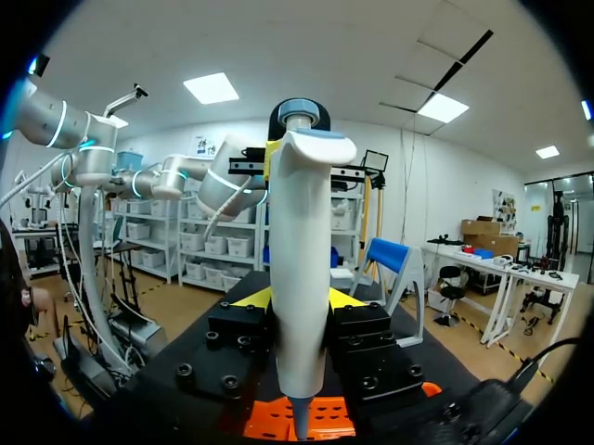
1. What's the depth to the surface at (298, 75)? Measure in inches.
About 69.7 inches.
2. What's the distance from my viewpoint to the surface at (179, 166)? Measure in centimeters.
Looks like 69.0 centimeters.
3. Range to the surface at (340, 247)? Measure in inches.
I'd say 105.6 inches.
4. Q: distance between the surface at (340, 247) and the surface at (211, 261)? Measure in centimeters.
185.8 centimeters or so.
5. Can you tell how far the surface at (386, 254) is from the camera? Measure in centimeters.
Somewhere near 50.6 centimeters.
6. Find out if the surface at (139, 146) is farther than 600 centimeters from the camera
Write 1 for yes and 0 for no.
0
